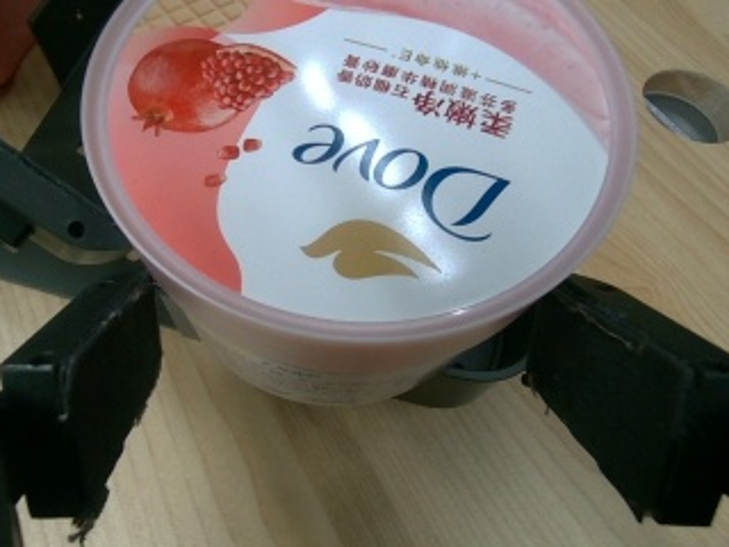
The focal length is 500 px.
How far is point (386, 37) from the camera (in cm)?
8.0
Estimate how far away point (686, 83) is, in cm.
26.5
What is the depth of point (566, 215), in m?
0.067
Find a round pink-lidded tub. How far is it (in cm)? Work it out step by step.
Position in the image: (361, 156)
Endpoints: (105, 201), (623, 201)
Size in the image = 623 - 105 = 518 px
Real size ≈ 7.3 cm
Depth = focal length × real size / size in the image = 500 × 7.3 / 518 = 7.0 cm
